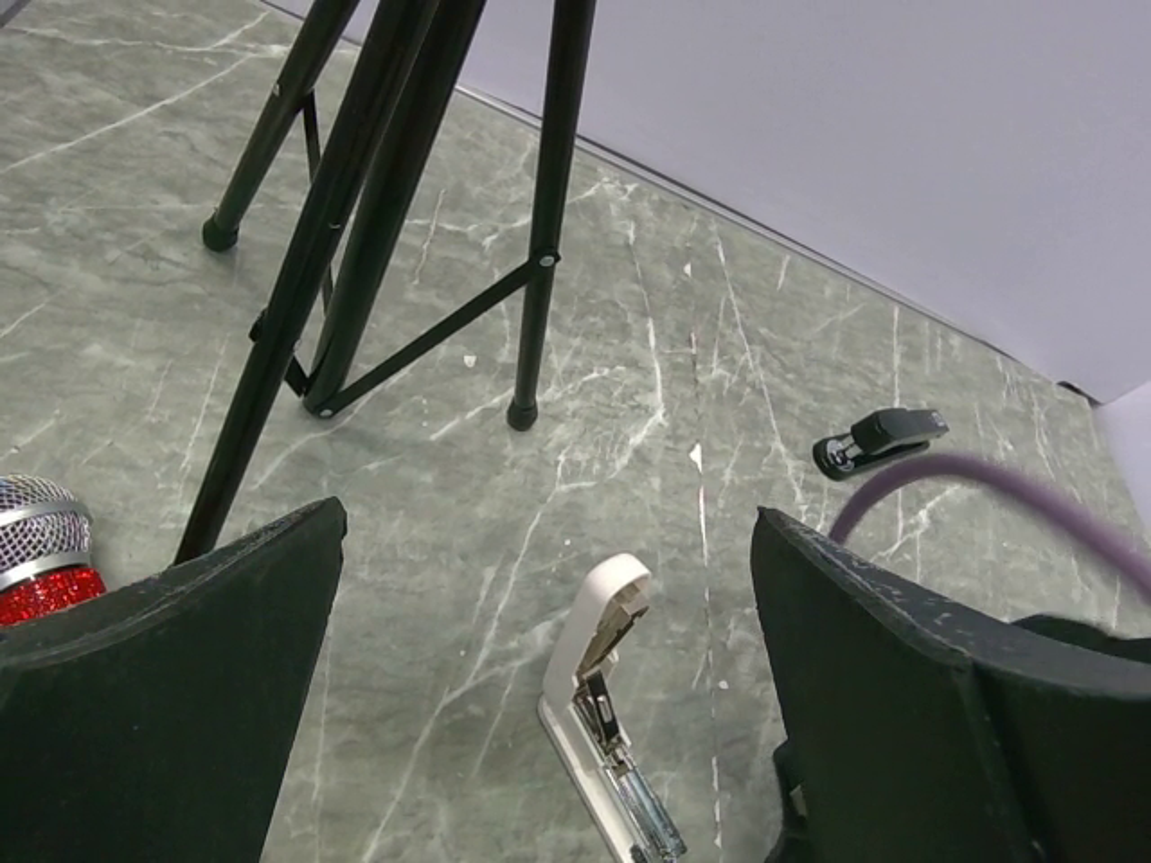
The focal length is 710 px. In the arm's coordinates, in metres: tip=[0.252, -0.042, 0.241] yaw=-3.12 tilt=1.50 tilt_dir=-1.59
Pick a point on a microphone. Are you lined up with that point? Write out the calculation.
Microphone: pixel (49, 576)
Spot straight below the gripper: (330, 732)
Error right in the image ≈ -0.121 m
Error up in the image ≈ 0.036 m
Image right, in the arm's axes = (cos(yaw), sin(yaw)) = (cos(-3.12), sin(-3.12)) = (-1.000, -0.022)
Image up, in the arm's axes = (-sin(yaw), cos(yaw)) = (0.022, -1.000)
Move = error right × image right + error up × image up = -0.121 × (-1.000, -0.022) + 0.036 × (0.022, -1.000) = (0.122, -0.033) m
New position = tip + move = (0.252, -0.042) + (0.122, -0.033) = (0.374, -0.075) m
Distance to move = √(0.122² + (-0.033)²) = 0.126 m
Lined up (within 0.02 m)? 0.126 ≥ 0.02, so no
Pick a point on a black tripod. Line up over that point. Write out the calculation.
Black tripod: pixel (414, 53)
Spot straight below the gripper: (330, 732)
Error right in the image ≈ -0.051 m, after correcting for the viewing angle (in raw pixels, the point is right of the landing spot)
Error up in the image ≈ 0.124 m
Image right, in the arm's axes = (cos(yaw), sin(yaw)) = (cos(-3.12), sin(-3.12)) = (-1.000, -0.022)
Image up, in the arm's axes = (-sin(yaw), cos(yaw)) = (0.022, -1.000)
Move = error right × image right + error up × image up = -0.051 × (-1.000, -0.022) + 0.124 × (0.022, -1.000) = (0.054, -0.123) m
New position = tip + move = (0.252, -0.042) + (0.054, -0.123) = (0.306, -0.165) m
Distance to move = √(0.054² + (-0.123)²) = 0.134 m
Lined up to begin with (within 0.02 m)? 0.134 ≥ 0.02, so no
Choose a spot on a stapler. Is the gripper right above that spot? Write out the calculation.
Stapler: pixel (578, 711)
Spot straight below the gripper: (330, 732)
Error right in the image ≈ 0.109 m
Error up in the image ≈ 0.016 m
Image right, in the arm's axes = (cos(yaw), sin(yaw)) = (cos(-3.12), sin(-3.12)) = (-1.000, -0.022)
Image up, in the arm's axes = (-sin(yaw), cos(yaw)) = (0.022, -1.000)
Move = error right × image right + error up × image up = 0.109 × (-1.000, -0.022) + 0.016 × (0.022, -1.000) = (-0.109, -0.018) m
New position = tip + move = (0.252, -0.042) + (-0.109, -0.018) = (0.143, -0.060) m
Distance to move = √((-0.109)² + (-0.018)²) = 0.110 m
Lined up (within 0.02 m)? 0.110 ≥ 0.02, so no
